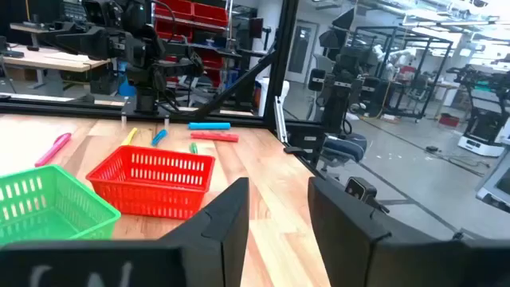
Prompt: Would you say the green basket seen at (52, 208) is less than 20 centimetres from the gripper's fingertips?
Response: No

Prompt: am i left of the red basket seen at (165, 190)
Response: No

Prompt: In the picture from the camera on the wrist, what's the up/down difference between the red basket seen at (165, 190) and the gripper's direction line?
Response: Down 11.3 centimetres

Prompt: How far should I advance the hand so its fingertips are level with the red basket seen at (165, 190)?
Response: 19.5 centimetres

